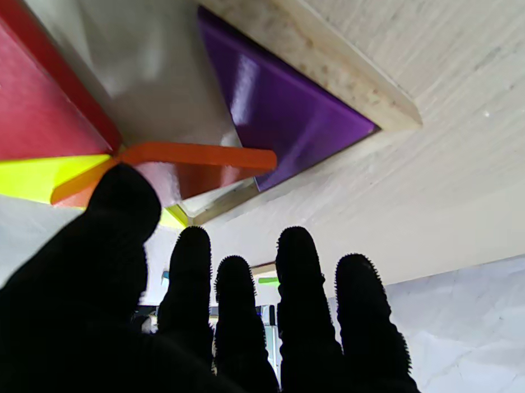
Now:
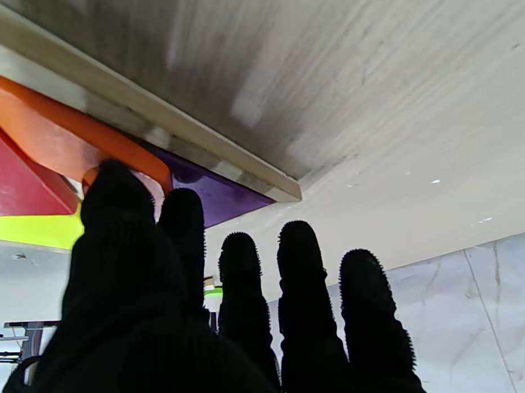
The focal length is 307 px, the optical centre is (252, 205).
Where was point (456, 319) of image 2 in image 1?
out of view
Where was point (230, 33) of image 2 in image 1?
out of view
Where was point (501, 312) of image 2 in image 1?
out of view
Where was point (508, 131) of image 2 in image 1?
out of view
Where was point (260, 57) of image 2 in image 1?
out of view
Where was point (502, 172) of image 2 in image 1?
out of view
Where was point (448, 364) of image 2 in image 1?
out of view
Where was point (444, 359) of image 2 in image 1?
out of view
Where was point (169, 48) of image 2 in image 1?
out of view
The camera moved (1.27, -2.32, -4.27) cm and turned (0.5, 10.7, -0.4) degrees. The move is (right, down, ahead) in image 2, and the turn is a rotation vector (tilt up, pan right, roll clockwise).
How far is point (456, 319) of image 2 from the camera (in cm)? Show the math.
Same point in image 1: out of view, so can't triangulate
Depth by eye ≈ 42.8 cm
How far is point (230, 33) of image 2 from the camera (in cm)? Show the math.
Same point in image 1: out of view, so can't triangulate
Depth by eye ≈ 8.2 cm
